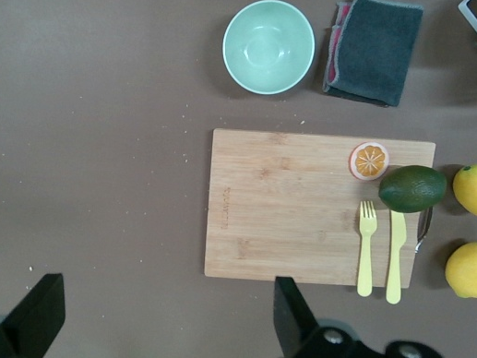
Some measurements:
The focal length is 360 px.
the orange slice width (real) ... 5.6 cm
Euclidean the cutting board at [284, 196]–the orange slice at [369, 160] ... 13.4 cm
